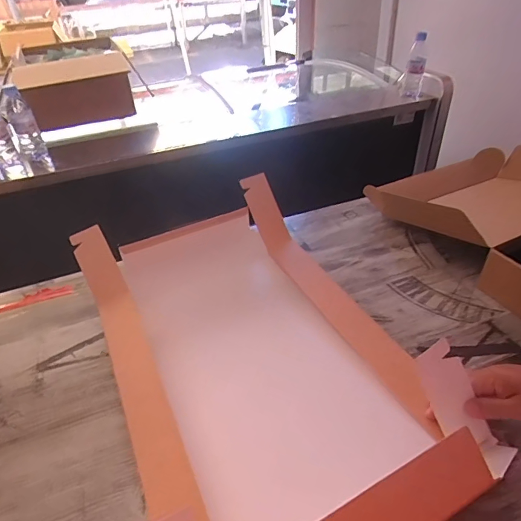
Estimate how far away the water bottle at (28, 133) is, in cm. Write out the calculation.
Edges: (7, 84), (7, 170)
Actual size ≈ 21.5 cm
Size in the image = 170 − 84 = 86 px
Focal length ≈ 400 px
Depth = focal length × actual size / size in the image = 400 × 21.5 / 86 = 100.0 cm
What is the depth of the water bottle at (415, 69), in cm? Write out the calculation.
Edges: (422, 31), (408, 98)
Actual size ≈ 22.3 cm
Size in the image = √((422 − 408)² + (98 − 31)²) = 68 px
Depth = focal length × actual size / size in the image = 400 × 22.3 / 68 = 131.2 cm
